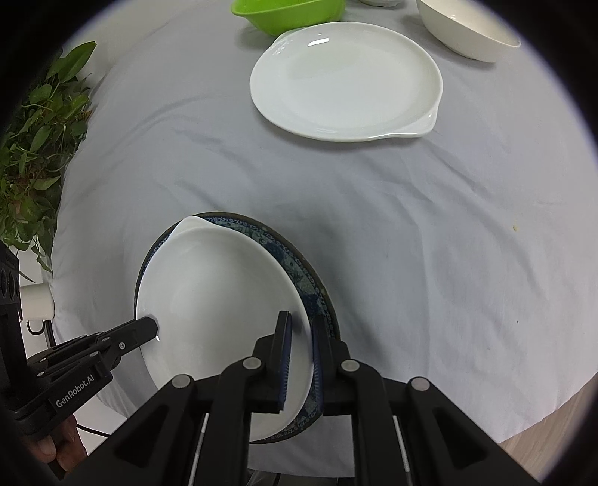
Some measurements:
In camera coordinates, the point at (x=196, y=157) has a depth of 159 millimetres.
The point at (x=373, y=165) sits 127 millimetres from the camera.
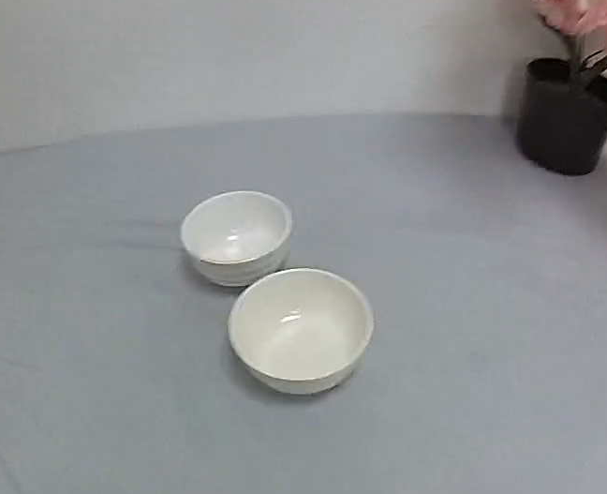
In camera coordinates, the point at (x=443, y=219) has a depth of 568 millimetres.
The point at (x=40, y=84) sits 649 millimetres from the camera.
